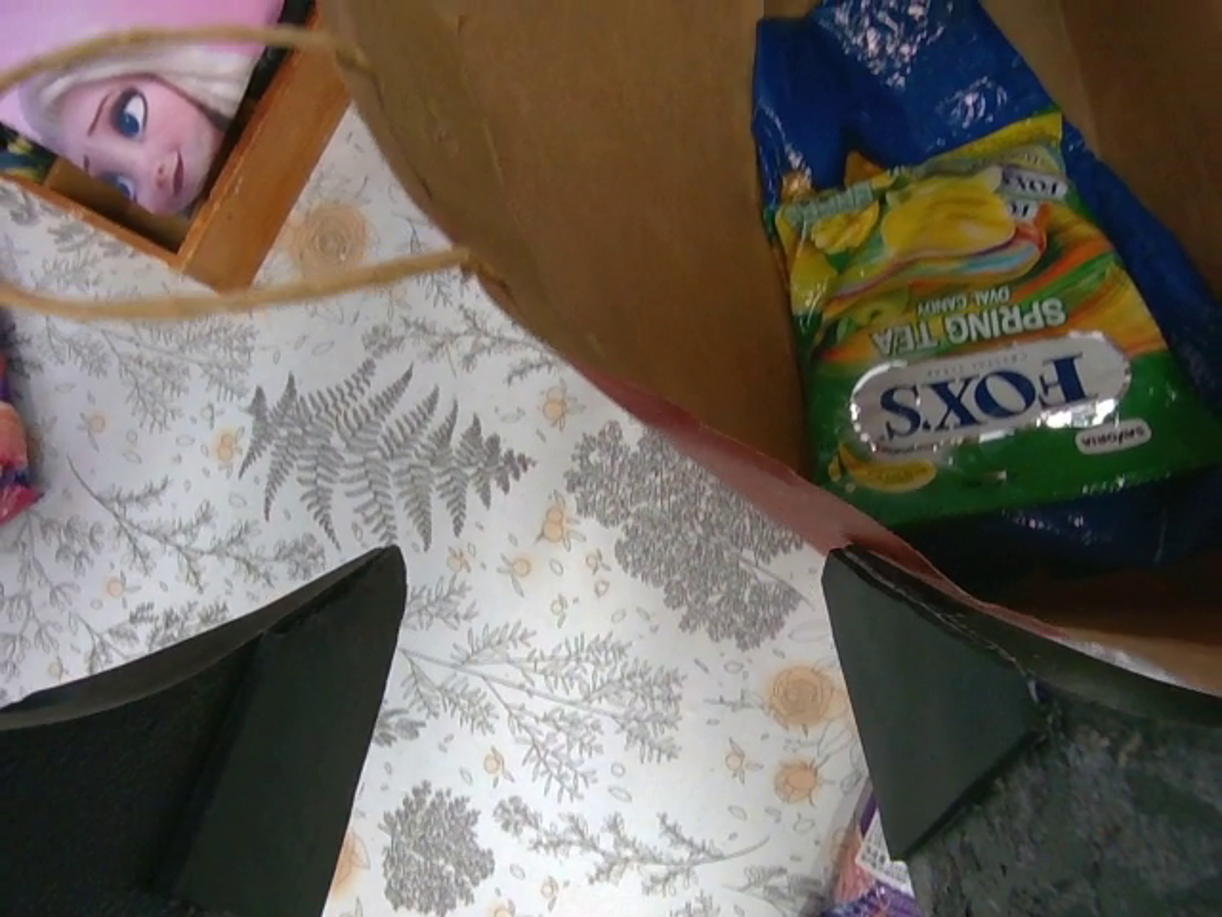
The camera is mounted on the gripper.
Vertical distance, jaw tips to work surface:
22cm
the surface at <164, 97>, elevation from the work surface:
8cm
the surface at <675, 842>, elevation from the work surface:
0cm
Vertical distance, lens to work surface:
37cm
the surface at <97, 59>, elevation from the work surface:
8cm
